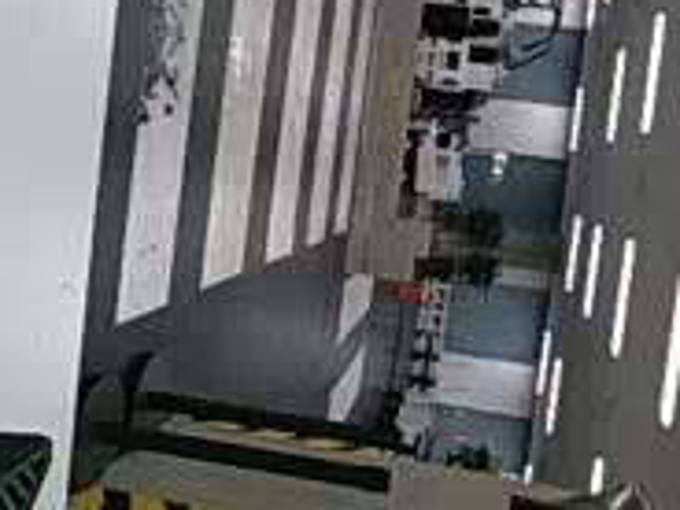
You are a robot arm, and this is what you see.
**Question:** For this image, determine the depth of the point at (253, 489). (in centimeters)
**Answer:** around 256.3 centimeters

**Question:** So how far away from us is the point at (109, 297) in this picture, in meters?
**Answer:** around 2.407 meters

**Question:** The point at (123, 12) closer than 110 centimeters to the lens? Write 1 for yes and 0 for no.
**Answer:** 0

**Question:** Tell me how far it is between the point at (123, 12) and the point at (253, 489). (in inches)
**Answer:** around 58.4 inches

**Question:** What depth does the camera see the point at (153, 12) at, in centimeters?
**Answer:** around 237.5 centimeters

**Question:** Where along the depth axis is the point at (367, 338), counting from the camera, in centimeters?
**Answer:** around 894.8 centimeters

